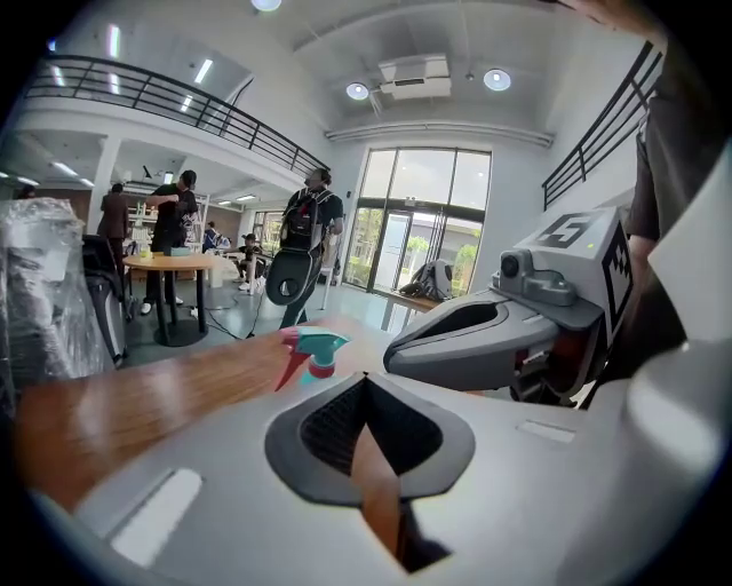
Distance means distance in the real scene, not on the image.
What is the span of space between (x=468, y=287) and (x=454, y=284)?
0.330 metres

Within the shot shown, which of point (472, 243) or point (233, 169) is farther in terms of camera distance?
point (472, 243)

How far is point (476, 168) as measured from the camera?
330.3 centimetres

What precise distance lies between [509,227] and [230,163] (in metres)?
5.768

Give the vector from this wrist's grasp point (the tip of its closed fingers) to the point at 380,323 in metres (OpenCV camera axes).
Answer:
(0.230, 0.523, 2.636)

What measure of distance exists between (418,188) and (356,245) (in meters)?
2.278

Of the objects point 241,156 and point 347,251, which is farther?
point 347,251

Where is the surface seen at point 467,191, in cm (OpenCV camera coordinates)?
(243.6, -230.4, 347.9)

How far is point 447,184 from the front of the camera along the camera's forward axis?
12.010 ft

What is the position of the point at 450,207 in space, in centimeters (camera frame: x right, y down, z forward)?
(203.1, -192.6, 369.8)

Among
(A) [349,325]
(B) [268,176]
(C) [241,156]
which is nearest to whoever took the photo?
(A) [349,325]

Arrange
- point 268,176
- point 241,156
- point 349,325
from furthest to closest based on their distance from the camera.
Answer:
point 268,176, point 241,156, point 349,325

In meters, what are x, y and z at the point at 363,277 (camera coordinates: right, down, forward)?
(-0.069, -0.288, 4.851)

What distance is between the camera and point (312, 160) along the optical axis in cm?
420.3

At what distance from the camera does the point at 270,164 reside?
9.887 feet

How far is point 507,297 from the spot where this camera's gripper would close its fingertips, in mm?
114

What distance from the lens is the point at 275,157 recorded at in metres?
3.254

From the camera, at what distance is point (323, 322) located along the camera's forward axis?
2.088ft

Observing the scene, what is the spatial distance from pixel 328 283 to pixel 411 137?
14.350 ft

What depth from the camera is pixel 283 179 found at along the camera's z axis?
11.411 ft

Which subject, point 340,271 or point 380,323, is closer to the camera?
point 380,323

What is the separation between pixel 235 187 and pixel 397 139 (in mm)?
4729

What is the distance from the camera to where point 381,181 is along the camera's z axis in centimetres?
439.4

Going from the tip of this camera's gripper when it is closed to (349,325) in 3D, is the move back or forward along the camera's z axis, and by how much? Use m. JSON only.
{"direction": "forward", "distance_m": 0.551}

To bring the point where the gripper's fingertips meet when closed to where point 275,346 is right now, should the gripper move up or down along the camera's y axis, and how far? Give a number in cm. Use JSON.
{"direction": "down", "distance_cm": 10.0}

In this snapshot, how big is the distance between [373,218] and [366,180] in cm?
123.0

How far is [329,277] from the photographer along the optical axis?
8.977 ft
